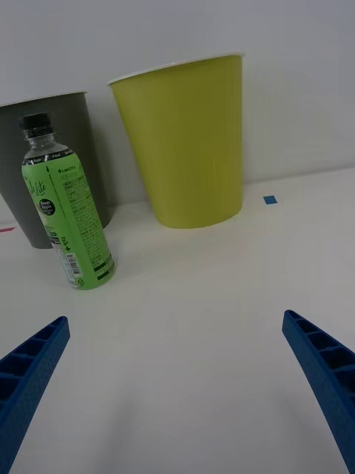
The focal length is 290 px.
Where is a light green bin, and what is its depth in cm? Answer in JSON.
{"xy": [185, 141], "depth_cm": 40.2}
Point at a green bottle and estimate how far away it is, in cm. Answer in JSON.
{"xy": [66, 215], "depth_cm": 32.2}
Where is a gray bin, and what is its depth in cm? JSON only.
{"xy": [78, 129], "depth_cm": 45.8}
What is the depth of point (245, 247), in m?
0.390
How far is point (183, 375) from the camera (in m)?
0.233
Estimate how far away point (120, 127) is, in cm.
57.5
